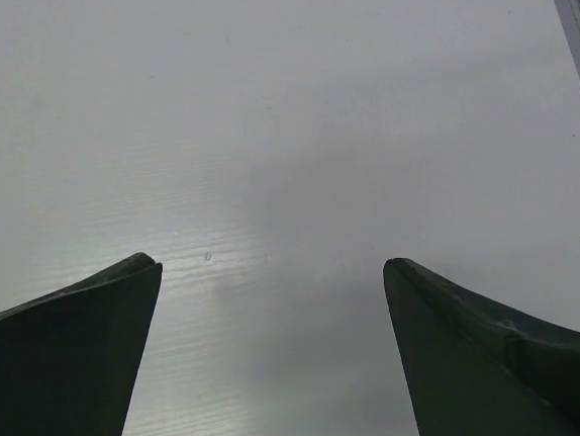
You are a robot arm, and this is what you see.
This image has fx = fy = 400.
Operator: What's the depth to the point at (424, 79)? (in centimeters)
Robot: About 27.4 centimeters
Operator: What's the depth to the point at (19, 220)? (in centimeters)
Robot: About 24.6 centimeters
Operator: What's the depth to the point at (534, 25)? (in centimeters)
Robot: About 28.6 centimeters
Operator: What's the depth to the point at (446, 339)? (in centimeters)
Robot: About 9.8 centimeters
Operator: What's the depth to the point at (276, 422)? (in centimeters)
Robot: About 23.1 centimeters
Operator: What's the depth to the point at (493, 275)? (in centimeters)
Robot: About 25.2 centimeters
